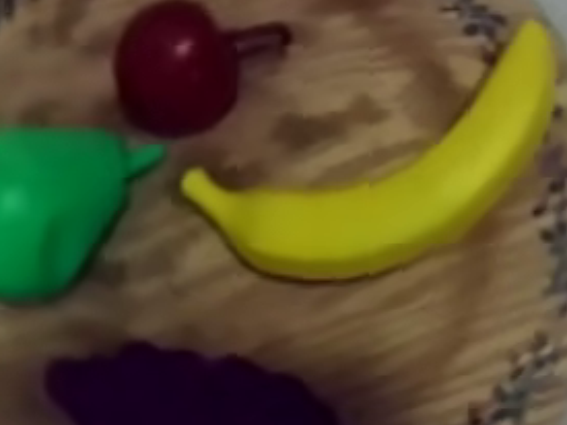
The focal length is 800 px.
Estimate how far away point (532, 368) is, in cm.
30.8
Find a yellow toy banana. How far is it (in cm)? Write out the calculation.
Position in the image: (339, 232)
Endpoints: (233, 245), (554, 103)
Size in the image = √((554 - 233)² + (245 - 103)²) = 351 px
True size ≈ 13.4 cm
Distance from the camera = focal length × true size / size in the image = 800 × 13.4 / 351 = 30.5 cm
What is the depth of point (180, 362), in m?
0.29
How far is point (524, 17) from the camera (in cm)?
30.6
